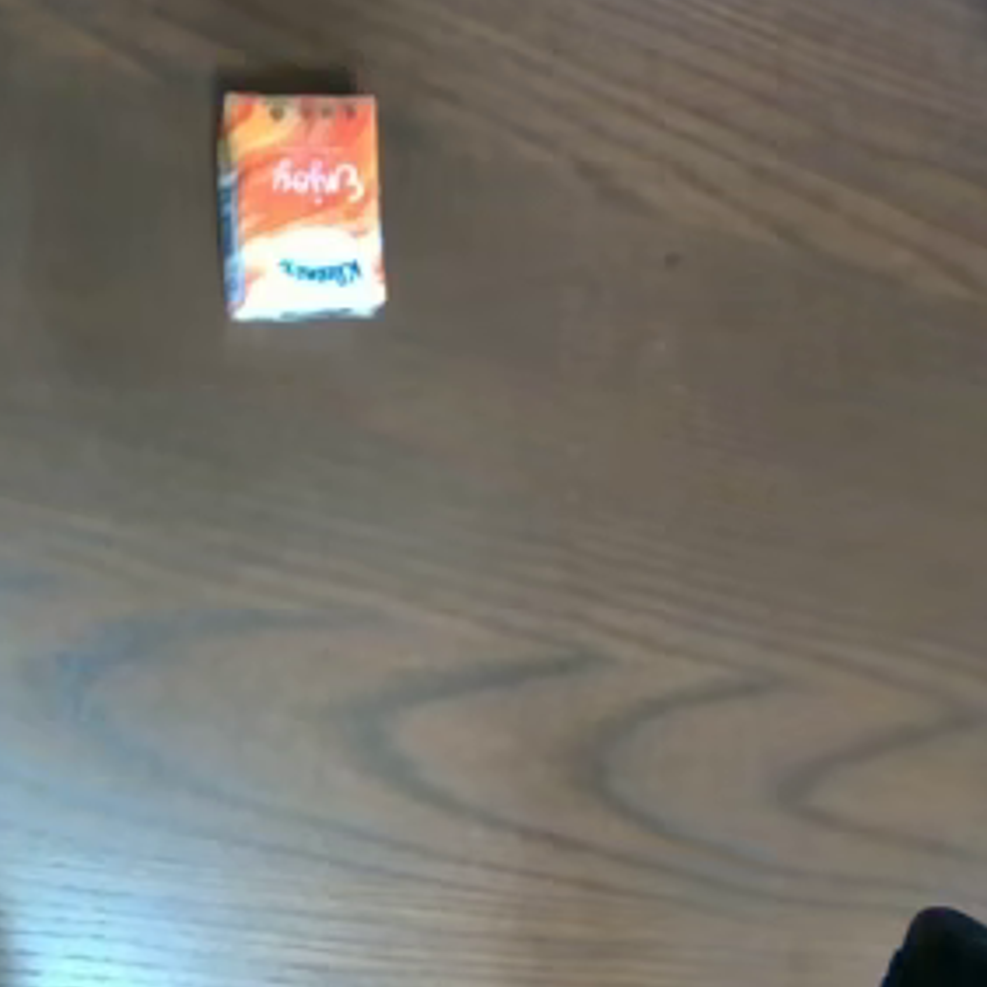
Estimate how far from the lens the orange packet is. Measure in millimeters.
389 millimetres
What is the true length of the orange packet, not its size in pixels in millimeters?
76 millimetres
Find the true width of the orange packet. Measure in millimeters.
53 millimetres
